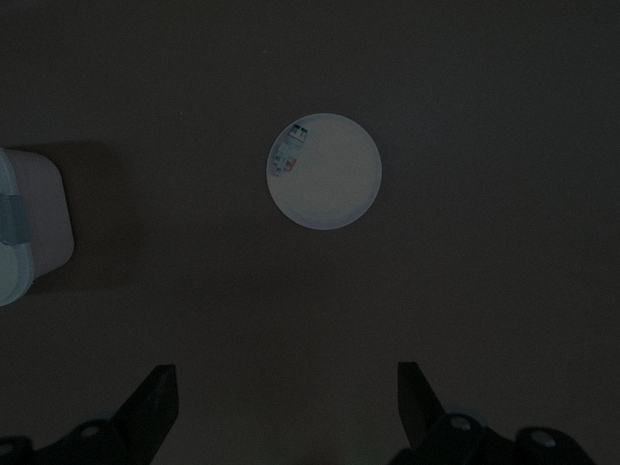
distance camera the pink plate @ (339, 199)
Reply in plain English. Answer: Somewhere near 62.1 centimetres.
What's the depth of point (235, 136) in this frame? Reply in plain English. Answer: 61.3 centimetres or so.
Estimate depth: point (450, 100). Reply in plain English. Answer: Approximately 59.0 centimetres.
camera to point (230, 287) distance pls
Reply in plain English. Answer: Roughly 65.7 centimetres.
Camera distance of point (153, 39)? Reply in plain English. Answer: It's about 59.2 centimetres away.
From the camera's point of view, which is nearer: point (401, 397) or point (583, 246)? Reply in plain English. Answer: Closer: point (401, 397)
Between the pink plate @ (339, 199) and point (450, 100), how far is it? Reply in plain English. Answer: About 23.5 centimetres apart.
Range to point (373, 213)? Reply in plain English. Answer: Point (373, 213) sits about 62.5 centimetres away.
